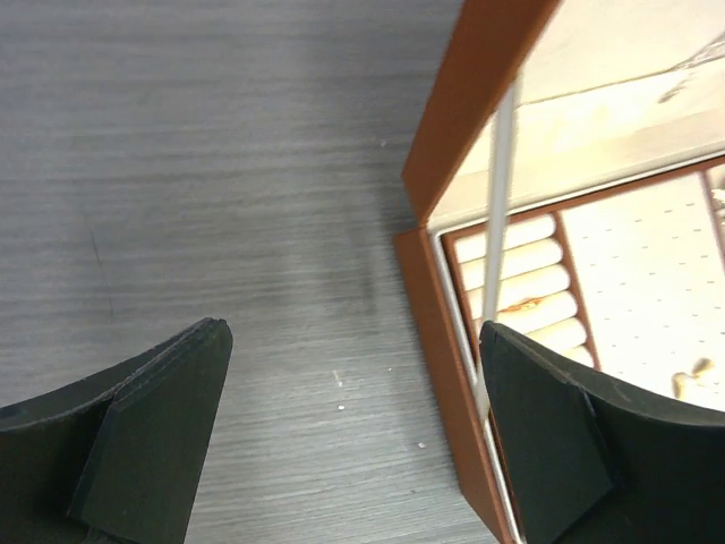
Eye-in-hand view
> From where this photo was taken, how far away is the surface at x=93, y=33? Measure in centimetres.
That's 24.4 centimetres.
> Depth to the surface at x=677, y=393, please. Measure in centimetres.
About 23.2 centimetres.
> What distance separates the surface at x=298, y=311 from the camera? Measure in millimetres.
Close to 263 millimetres.
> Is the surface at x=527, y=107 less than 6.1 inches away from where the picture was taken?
no
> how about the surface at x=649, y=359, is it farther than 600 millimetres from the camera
no
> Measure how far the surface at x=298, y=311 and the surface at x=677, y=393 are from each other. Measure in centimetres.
It comes to 21.0 centimetres.
